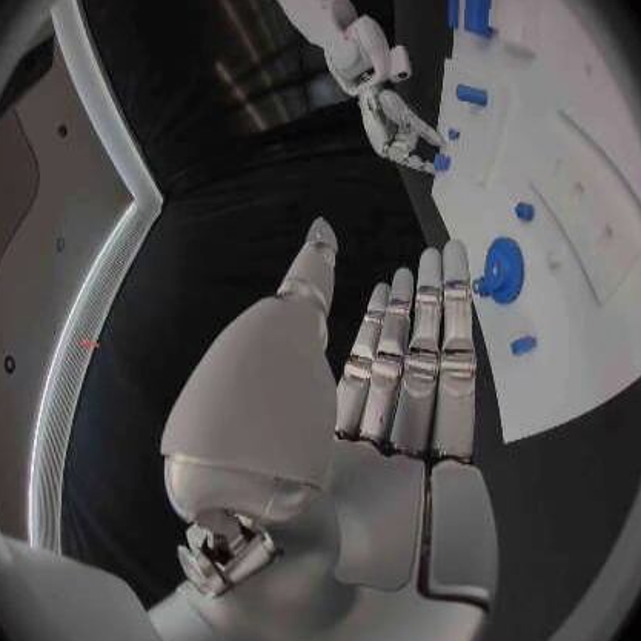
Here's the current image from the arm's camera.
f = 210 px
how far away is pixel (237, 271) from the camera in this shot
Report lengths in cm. 86.5 cm.
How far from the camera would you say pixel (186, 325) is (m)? 0.784 m.
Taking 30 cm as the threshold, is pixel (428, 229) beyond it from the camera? Yes.
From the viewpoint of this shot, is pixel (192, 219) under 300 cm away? Yes.
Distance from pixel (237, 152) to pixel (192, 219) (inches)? 18.3 in.
